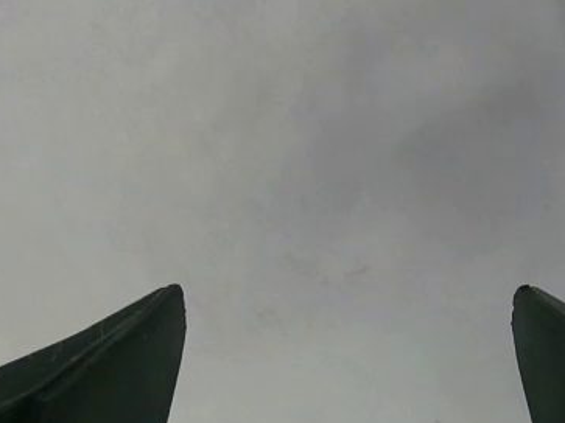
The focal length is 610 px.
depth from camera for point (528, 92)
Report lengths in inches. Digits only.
8.1

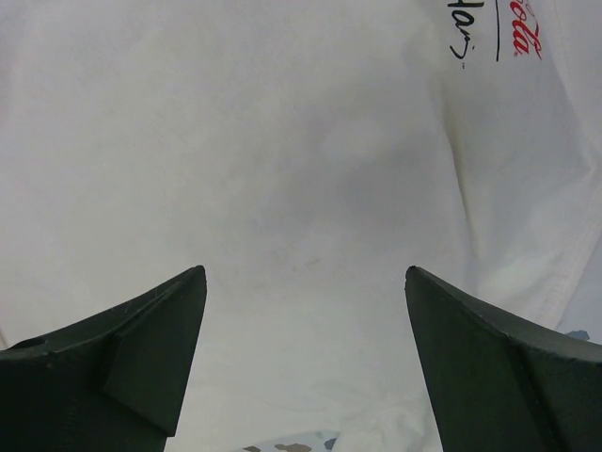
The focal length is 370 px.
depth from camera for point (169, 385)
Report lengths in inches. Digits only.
4.3

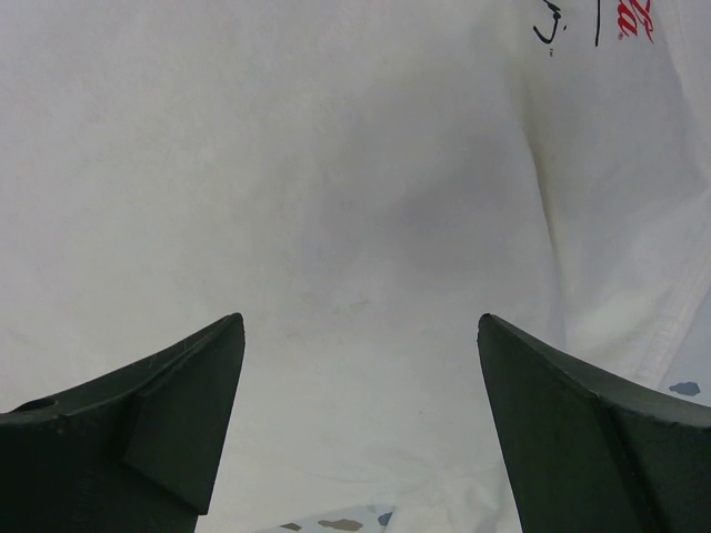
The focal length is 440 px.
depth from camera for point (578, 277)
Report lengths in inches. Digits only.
8.6

